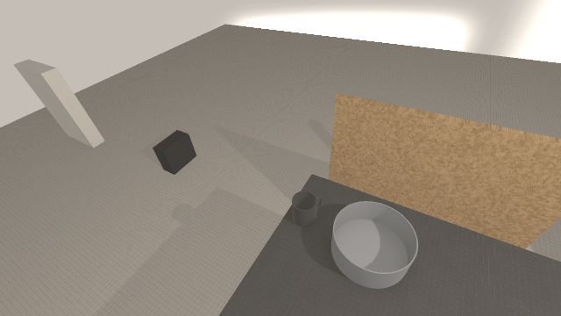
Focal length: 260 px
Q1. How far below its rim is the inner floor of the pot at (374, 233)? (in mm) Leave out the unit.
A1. 102

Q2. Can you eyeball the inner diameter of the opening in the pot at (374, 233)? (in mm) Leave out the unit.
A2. 250

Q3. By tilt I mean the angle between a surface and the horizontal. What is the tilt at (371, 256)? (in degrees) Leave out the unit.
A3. 0

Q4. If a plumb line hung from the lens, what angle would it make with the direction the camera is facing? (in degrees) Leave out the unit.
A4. 48

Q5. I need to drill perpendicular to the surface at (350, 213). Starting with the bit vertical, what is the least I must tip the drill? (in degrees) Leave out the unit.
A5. 89

